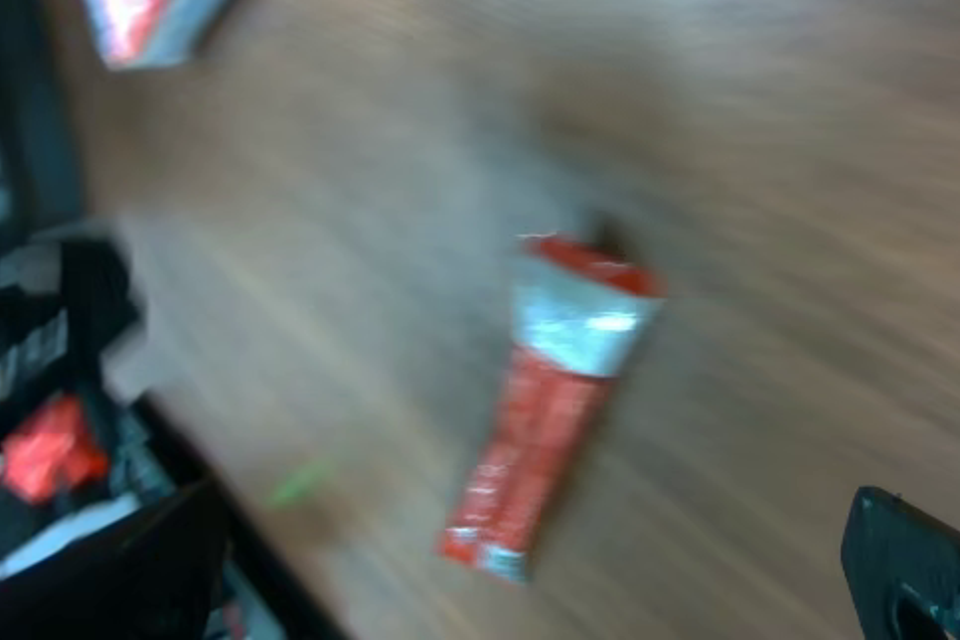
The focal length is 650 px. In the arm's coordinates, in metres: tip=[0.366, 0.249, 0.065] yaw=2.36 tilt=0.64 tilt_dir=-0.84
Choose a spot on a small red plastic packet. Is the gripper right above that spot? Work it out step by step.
Small red plastic packet: at (587, 299)
Going straight down, the gripper lands at: (731, 330)
Gap right in the picture ≈ -0.037 m
Gap up in the picture ≈ 0.000 m
Picture right, in the arm's axes = (cos(yaw), sin(yaw)) = (cos(2.36), sin(2.36)) = (-0.710, 0.704)
Picture up, in the arm's axes = (-sin(yaw), cos(yaw)) = (-0.704, -0.710)
Move = gap right × picture right + gap up × picture up = -0.037 × (-0.710, 0.704) + 0.000 × (-0.704, -0.710) = (0.026, -0.026) m
Target = tip + move = (0.366, 0.249) + (0.026, -0.026) = (0.392, 0.223) m
Distance to move = √(0.026² + (-0.026)²) = 0.037 m
Lined up (within 0.02 m)? 0.037 ≥ 0.02, so no
